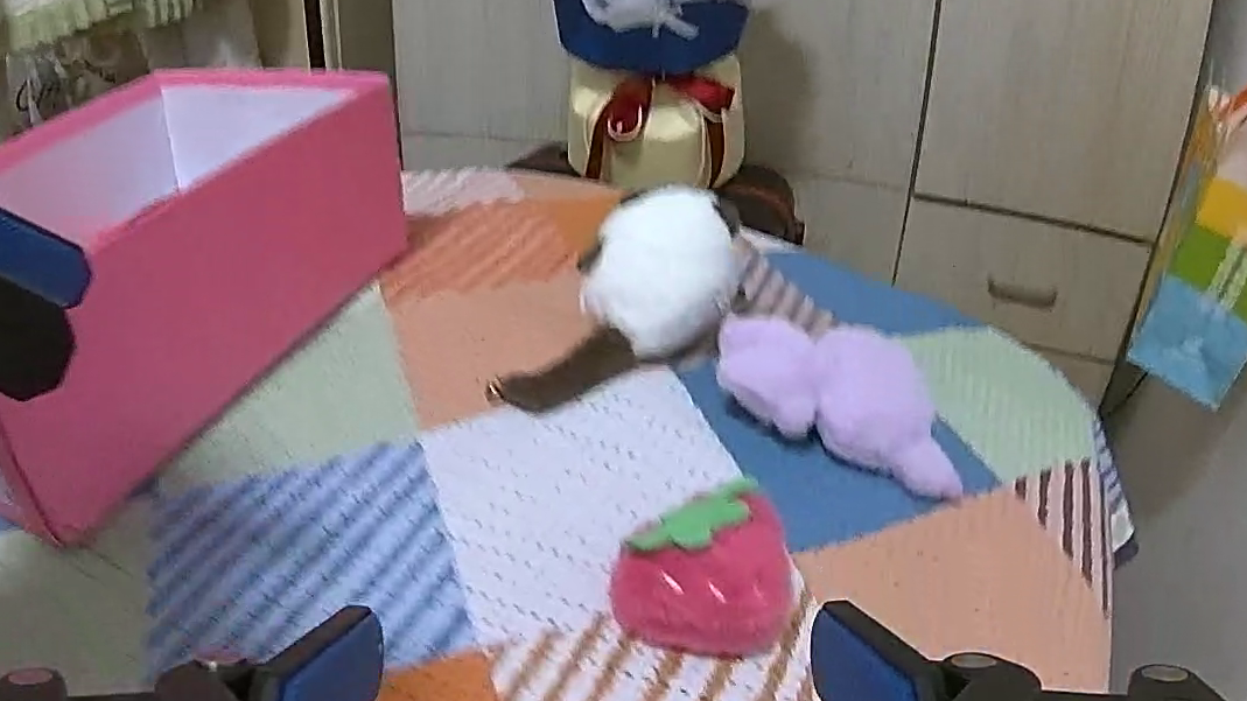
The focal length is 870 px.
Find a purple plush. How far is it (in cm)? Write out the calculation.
Position in the image: (852, 381)
Endpoints: (721, 333), (931, 428)
Apparent span = √((931 - 721)² + (428 - 333)²) = 230 px
True span ≈ 10.2 cm
Depth = focal length · true span / apparent span = 870 · 10.2 / 230 = 38.6 cm
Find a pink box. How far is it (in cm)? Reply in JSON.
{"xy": [230, 202], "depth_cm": 35.8}
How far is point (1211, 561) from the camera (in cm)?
65.8
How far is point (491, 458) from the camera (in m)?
0.367
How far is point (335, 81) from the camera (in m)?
0.458
